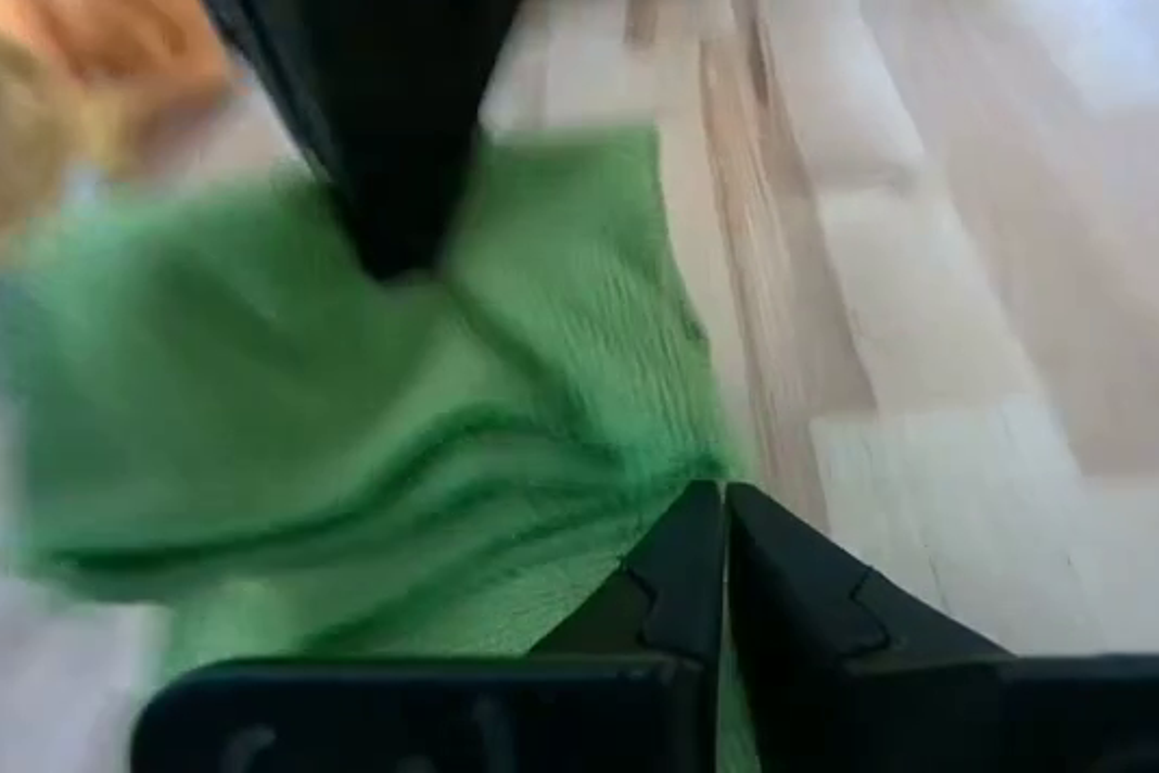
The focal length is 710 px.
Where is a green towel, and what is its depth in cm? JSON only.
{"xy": [354, 465], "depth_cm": 10.8}
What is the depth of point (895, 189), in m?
0.18
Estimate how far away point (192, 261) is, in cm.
10.6
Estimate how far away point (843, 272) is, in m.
0.17
